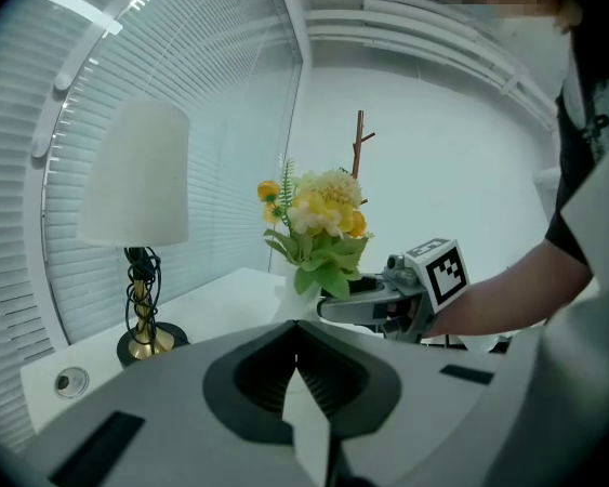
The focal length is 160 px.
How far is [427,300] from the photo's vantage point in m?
0.179

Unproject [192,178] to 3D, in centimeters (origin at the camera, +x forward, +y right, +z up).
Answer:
(39.2, -32.6, 19.1)

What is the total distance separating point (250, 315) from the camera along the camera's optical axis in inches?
15.60

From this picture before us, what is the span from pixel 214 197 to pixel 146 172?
1.384 ft

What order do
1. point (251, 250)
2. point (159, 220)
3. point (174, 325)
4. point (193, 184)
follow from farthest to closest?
point (251, 250) > point (193, 184) > point (174, 325) > point (159, 220)

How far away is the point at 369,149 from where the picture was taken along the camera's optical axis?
0.941 meters

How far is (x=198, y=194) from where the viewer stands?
430mm

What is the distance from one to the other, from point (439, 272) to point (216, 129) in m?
0.670

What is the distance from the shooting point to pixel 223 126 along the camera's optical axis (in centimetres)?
44.8

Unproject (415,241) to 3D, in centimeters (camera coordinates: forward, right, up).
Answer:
(95.3, 71.8, 0.7)

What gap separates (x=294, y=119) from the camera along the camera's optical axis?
988 mm

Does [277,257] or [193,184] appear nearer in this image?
[193,184]

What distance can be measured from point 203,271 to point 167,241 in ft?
1.370

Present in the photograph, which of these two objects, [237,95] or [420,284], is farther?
[237,95]

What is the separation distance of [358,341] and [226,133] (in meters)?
0.667

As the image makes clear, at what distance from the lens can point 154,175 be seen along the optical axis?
0.123 meters

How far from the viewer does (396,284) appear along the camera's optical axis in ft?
0.691

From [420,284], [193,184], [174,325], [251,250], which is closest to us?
[420,284]

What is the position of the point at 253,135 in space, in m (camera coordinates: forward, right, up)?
(0.630, -0.223, 0.487)

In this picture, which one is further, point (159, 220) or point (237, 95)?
point (237, 95)

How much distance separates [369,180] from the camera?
969mm

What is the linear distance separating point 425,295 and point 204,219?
1.915ft

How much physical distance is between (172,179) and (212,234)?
41.4 centimetres
